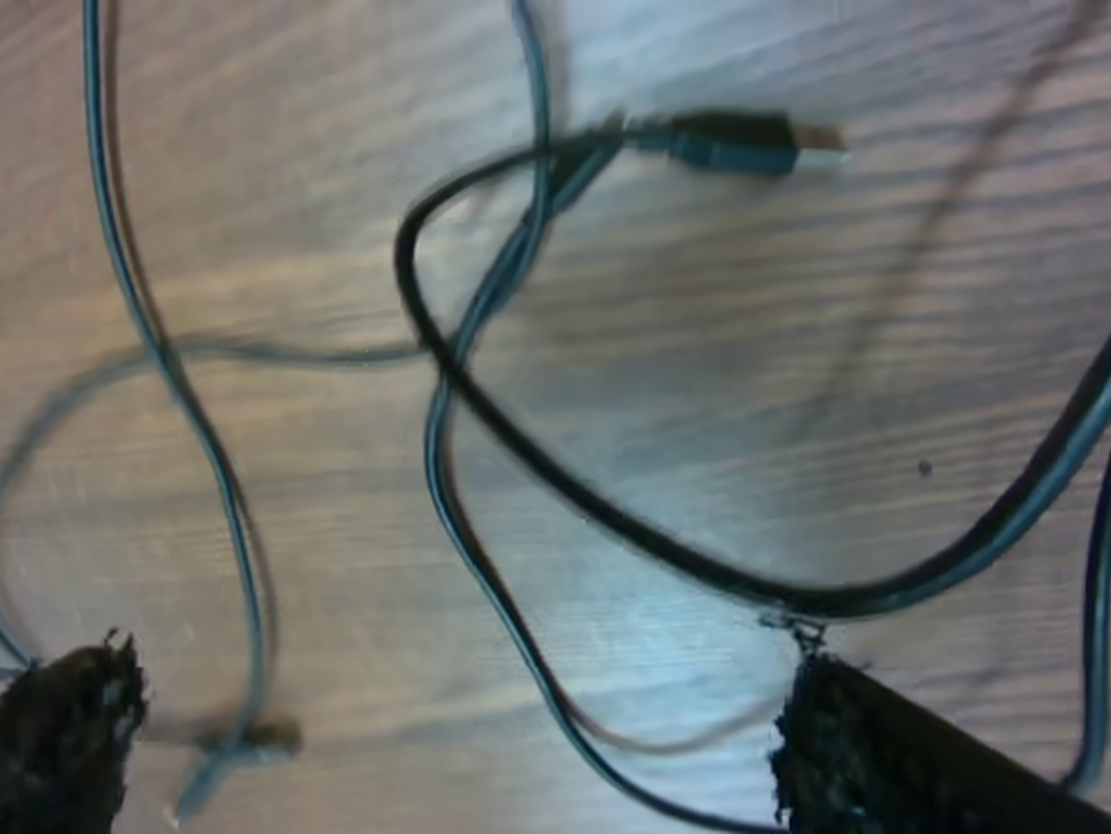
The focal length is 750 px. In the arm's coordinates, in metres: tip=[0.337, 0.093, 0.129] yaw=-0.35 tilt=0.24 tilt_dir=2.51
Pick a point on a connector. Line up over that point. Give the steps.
Connector: at (739, 142)
Spot straight below the gripper: (577, 371)
Error right in the image ≈ 0.037 m
Error up in the image ≈ 0.064 m
Image right, in the arm's axes = (cos(yaw), sin(yaw)) = (cos(-0.35), sin(-0.35)) = (0.939, -0.343)
Image up, in the arm's axes = (-sin(yaw), cos(yaw)) = (0.343, 0.939)
Move = error right * image right + error up * image up = 0.037 * (0.939, -0.343) + 0.064 * (0.343, 0.939) = (0.057, 0.047) m
Target = tip + move = (0.337, 0.093) + (0.057, 0.047) = (0.394, 0.140) m
Length of the move = sqrt(0.057^2 + 0.047^2) = 0.074 m
Lined up already (within 0.02 m)? 0.074 >= 0.02, so no
